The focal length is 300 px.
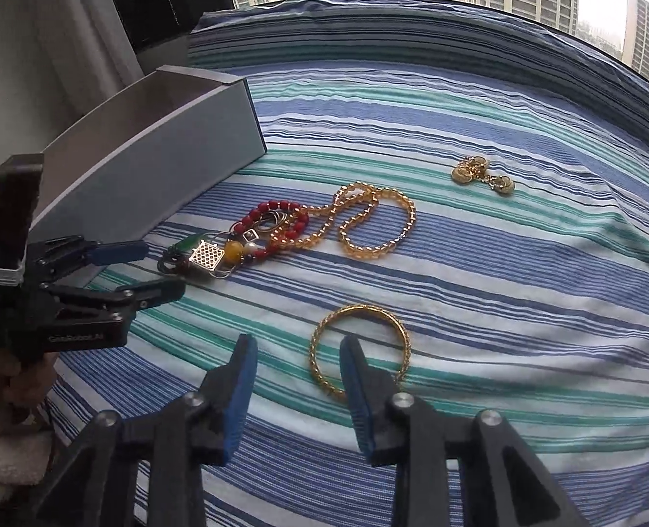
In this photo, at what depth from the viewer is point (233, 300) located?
0.23m

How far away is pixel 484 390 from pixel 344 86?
466 mm

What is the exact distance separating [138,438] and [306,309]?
165 millimetres

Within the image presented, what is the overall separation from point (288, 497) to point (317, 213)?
228 millimetres

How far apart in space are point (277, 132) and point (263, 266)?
0.694 ft

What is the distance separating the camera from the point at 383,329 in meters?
0.20

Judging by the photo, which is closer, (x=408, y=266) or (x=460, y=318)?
(x=460, y=318)

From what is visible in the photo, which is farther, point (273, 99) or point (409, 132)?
point (273, 99)

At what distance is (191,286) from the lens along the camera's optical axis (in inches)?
9.55

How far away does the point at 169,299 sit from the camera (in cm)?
19.6

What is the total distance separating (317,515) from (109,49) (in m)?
1.09

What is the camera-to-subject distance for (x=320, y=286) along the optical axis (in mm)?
230

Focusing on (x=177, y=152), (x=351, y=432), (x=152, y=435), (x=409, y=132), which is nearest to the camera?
(x=152, y=435)

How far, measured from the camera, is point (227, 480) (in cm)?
15.1

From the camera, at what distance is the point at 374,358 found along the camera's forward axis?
0.19 metres

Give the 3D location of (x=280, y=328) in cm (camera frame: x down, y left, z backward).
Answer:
(4.8, 3.1, -21.3)

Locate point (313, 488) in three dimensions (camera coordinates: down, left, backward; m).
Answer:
(0.139, 0.003, -0.147)

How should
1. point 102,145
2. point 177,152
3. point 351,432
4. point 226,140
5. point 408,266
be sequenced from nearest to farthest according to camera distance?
point 351,432 → point 408,266 → point 177,152 → point 226,140 → point 102,145

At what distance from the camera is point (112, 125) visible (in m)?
0.40

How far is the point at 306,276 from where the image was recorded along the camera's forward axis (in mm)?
237

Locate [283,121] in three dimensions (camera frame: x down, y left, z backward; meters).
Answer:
(-0.197, 0.054, -0.381)

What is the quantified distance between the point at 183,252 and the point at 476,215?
273 mm

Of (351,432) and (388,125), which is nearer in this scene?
(351,432)
